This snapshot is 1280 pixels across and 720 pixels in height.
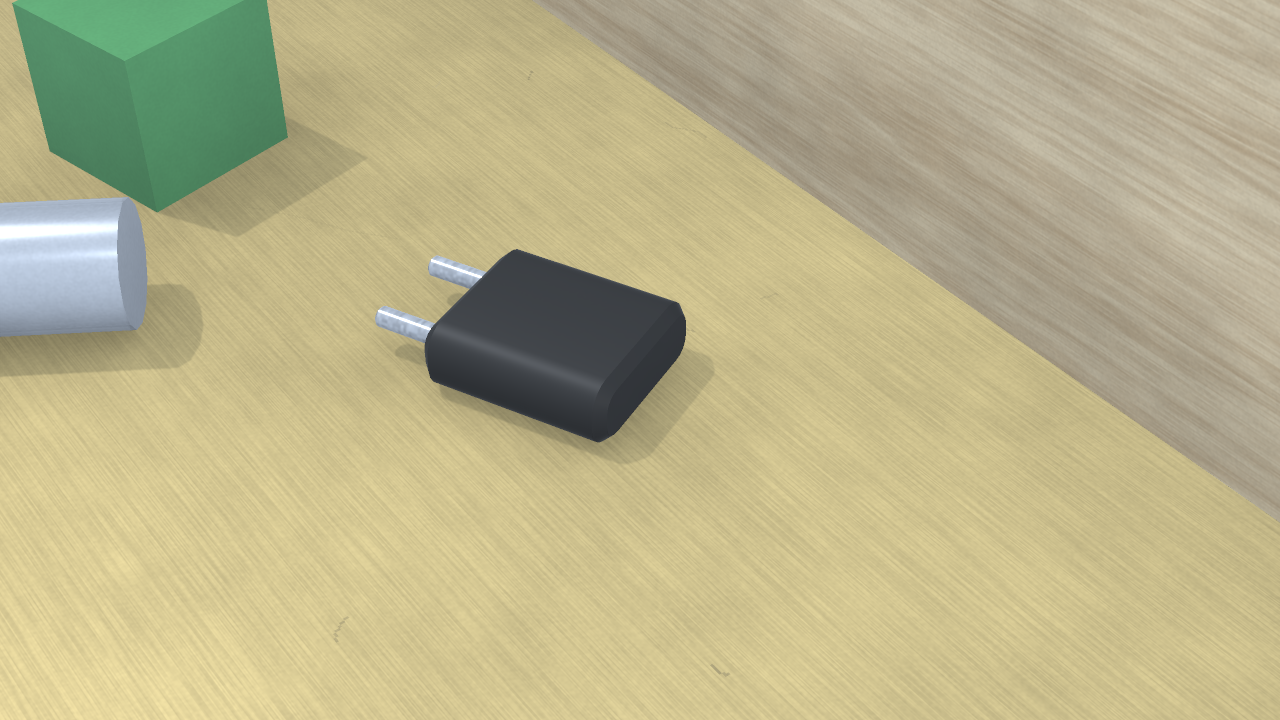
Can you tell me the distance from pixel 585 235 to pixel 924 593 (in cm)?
12.3

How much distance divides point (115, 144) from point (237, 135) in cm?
2.8

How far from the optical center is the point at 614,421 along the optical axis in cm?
35.2

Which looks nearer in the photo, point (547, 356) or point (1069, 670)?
point (1069, 670)

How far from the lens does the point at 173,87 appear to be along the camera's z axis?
40.3cm

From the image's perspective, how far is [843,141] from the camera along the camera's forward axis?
0.45m

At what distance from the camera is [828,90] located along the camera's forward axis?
44.2 cm

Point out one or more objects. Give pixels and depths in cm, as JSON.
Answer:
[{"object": "charger", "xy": [548, 341], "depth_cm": 35.6}]

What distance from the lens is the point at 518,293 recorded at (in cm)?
36.8

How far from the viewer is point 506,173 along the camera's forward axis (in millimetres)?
425

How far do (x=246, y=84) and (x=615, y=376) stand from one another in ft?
0.42

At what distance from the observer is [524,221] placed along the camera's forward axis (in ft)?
1.35

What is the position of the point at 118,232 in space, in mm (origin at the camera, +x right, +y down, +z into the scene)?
(-103, -25, 367)

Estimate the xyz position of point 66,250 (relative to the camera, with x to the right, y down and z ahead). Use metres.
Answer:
(-0.112, -0.021, 0.365)

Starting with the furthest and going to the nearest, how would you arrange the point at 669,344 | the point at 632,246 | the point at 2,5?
the point at 2,5
the point at 632,246
the point at 669,344

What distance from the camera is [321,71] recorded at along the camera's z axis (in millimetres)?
460

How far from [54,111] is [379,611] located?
165 mm

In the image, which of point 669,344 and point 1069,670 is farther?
point 669,344
